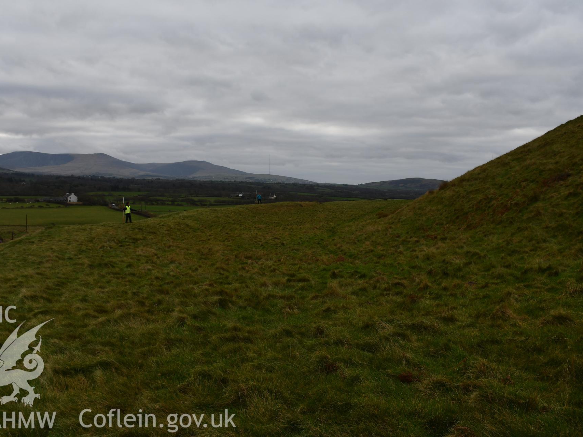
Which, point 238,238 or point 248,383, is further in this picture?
point 238,238

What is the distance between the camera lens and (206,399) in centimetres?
470

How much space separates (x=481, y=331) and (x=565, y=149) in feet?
69.8

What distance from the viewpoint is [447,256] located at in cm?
1310

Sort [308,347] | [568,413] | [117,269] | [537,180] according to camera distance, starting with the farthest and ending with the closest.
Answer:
[537,180], [117,269], [308,347], [568,413]

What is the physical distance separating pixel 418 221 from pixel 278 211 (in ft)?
81.6

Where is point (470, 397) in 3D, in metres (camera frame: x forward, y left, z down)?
(4.46, -2.66, 2.68)

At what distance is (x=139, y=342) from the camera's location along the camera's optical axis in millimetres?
6771

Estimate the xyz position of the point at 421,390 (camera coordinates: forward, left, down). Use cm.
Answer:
(479, -209, 277)

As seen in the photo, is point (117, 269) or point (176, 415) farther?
point (117, 269)

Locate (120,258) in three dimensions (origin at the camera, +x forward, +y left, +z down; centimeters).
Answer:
(1559, 928, 217)

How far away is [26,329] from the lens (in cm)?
735

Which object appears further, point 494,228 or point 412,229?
point 412,229

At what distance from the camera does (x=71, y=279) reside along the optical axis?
11.9 metres

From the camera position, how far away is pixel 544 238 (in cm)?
1234

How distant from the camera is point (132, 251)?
56.9 feet

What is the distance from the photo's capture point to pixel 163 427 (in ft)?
13.5

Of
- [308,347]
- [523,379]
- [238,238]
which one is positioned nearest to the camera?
[523,379]

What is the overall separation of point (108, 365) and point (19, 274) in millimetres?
9571

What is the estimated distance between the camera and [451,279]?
1078cm

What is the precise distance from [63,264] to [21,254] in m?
3.19

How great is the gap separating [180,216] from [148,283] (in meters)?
21.6

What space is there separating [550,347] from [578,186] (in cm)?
1384
